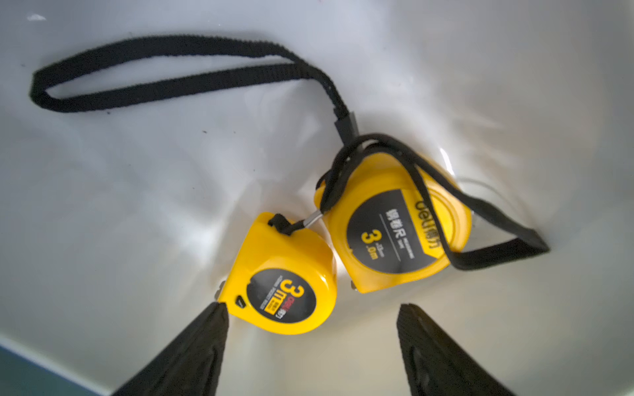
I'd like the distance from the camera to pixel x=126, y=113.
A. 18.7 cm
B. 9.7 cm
B.
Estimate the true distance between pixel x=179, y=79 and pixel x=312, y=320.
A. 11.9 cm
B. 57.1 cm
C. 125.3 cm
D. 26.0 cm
A.
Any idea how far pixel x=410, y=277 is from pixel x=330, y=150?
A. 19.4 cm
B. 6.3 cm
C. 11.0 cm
B.
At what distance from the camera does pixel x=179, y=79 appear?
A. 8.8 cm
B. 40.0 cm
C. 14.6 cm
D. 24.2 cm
A.
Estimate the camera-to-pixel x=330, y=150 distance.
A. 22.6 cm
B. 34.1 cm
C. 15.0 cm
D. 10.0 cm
D.
